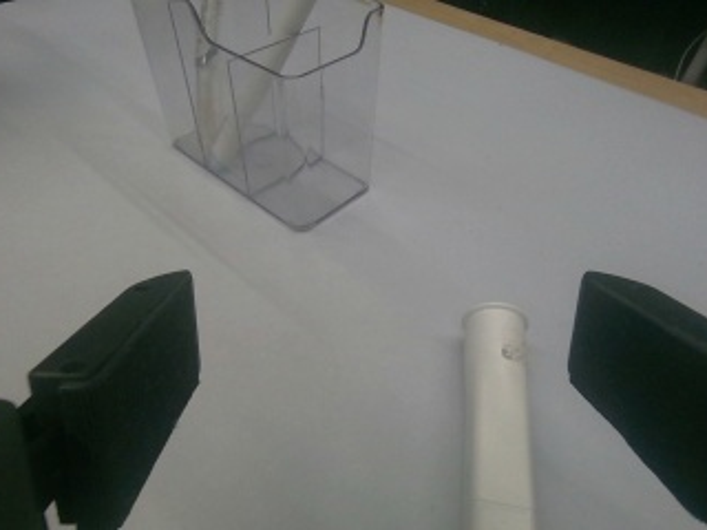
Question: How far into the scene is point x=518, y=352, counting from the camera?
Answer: Approximately 0.184 meters.

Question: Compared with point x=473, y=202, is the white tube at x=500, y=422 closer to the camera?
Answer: Yes.

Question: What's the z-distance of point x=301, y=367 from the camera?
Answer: Approximately 0.201 meters.

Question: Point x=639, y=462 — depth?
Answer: Approximately 0.180 meters.

